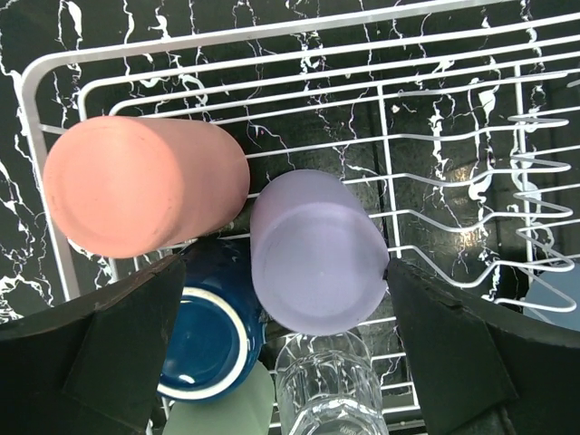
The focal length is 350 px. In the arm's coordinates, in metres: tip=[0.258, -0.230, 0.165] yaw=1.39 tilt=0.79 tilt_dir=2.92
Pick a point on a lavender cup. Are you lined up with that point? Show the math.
Lavender cup: at (317, 254)
Going straight down, the gripper lands at: (286, 266)
Error right in the image ≈ 0.013 m
Error up in the image ≈ 0.005 m
Image right, in the arm's axes = (cos(yaw), sin(yaw)) = (cos(1.39), sin(1.39)) = (0.180, 0.984)
Image up, in the arm's axes = (-sin(yaw), cos(yaw)) = (-0.984, 0.180)
Move = error right × image right + error up × image up = 0.013 × (0.180, 0.984) + 0.005 × (-0.984, 0.180) = (-0.003, 0.014) m
New position = tip + move = (0.258, -0.230) + (-0.003, 0.014) = (0.255, -0.216) m
Distance to move = √((-0.003)² + 0.014²) = 0.014 m
Lined up (within 0.02 m)? 0.014 < 0.02, so yes
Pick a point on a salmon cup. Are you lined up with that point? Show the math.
Salmon cup: at (145, 186)
Going straight down, the gripper lands at: (286, 266)
Error right in the image ≈ -0.059 m
Error up in the image ≈ 0.033 m
Image right, in the arm's axes = (cos(yaw), sin(yaw)) = (cos(1.39), sin(1.39)) = (0.180, 0.984)
Image up, in the arm's axes = (-sin(yaw), cos(yaw)) = (-0.984, 0.180)
Move = error right × image right + error up × image up = -0.059 × (0.180, 0.984) + 0.033 × (-0.984, 0.180) = (-0.043, -0.052) m
New position = tip + move = (0.258, -0.230) + (-0.043, -0.052) = (0.215, -0.282) m
Distance to move = √((-0.043)² + (-0.052)²) = 0.067 m
Lined up (within 0.02 m)? 0.067 ≥ 0.02, so no
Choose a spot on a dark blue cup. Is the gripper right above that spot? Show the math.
Dark blue cup: at (213, 341)
Going straight down, the gripper lands at: (286, 266)
Error right in the image ≈ -0.041 m
Error up in the image ≈ -0.055 m
Image right, in the arm's axes = (cos(yaw), sin(yaw)) = (cos(1.39), sin(1.39)) = (0.180, 0.984)
Image up, in the arm's axes = (-sin(yaw), cos(yaw)) = (-0.984, 0.180)
Move = error right × image right + error up × image up = -0.041 × (0.180, 0.984) + (-0.055) × (-0.984, 0.180) = (0.047, -0.050) m
New position = tip + move = (0.258, -0.230) + (0.047, -0.050) = (0.305, -0.280) m
Distance to move = √(0.047² + (-0.050)²) = 0.069 m
Lined up (within 0.02 m)? 0.069 ≥ 0.02, so no
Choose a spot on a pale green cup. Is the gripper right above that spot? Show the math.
Pale green cup: at (223, 412)
Going straight down, the gripper lands at: (286, 266)
Error right in the image ≈ -0.037 m
Error up in the image ≈ -0.106 m
Image right, in the arm's axes = (cos(yaw), sin(yaw)) = (cos(1.39), sin(1.39)) = (0.180, 0.984)
Image up, in the arm's axes = (-sin(yaw), cos(yaw)) = (-0.984, 0.180)
Move = error right × image right + error up × image up = -0.037 × (0.180, 0.984) + (-0.106) × (-0.984, 0.180) = (0.098, -0.055) m
New position = tip + move = (0.258, -0.230) + (0.098, -0.055) = (0.356, -0.285) m
Distance to move = √(0.098² + (-0.055)²) = 0.112 m
Lined up (within 0.02 m)? 0.112 ≥ 0.02, so no
